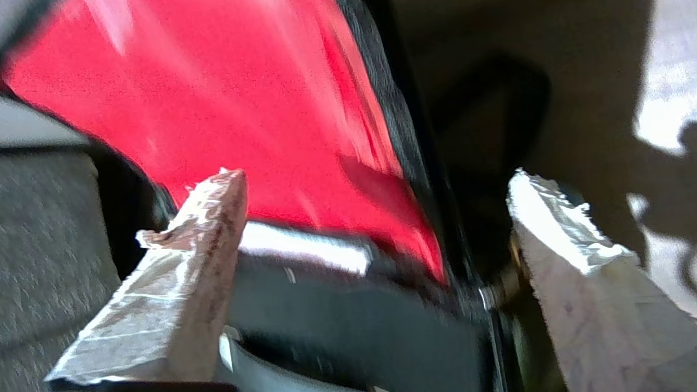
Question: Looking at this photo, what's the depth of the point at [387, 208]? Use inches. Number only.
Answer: 7.1

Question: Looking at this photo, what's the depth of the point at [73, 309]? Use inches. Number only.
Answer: 23.2

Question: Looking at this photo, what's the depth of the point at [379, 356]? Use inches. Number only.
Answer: 8.0

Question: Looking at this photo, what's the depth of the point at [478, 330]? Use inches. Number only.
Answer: 6.7

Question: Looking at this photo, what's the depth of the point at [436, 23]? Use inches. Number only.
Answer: 11.8

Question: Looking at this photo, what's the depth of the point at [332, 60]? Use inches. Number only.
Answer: 5.4

